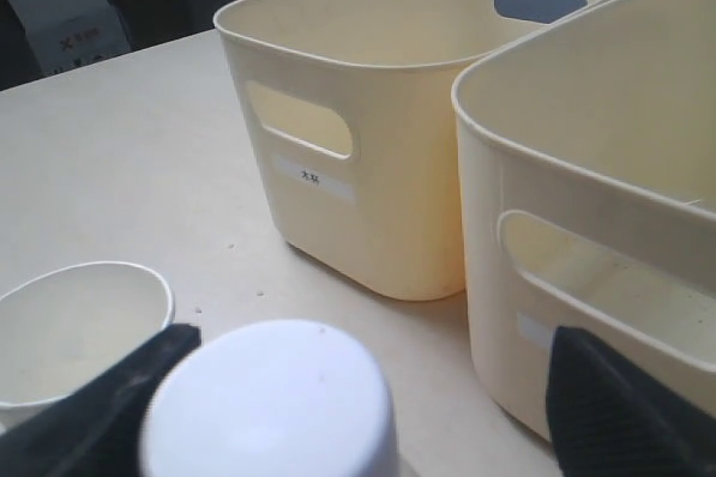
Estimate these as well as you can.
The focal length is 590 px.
[request] Determine how far the end effector tips are from the white cap located at (270, 420).
[reply] From the fingertips, the distance to the white cap located at (270, 420) comes to 40 mm.
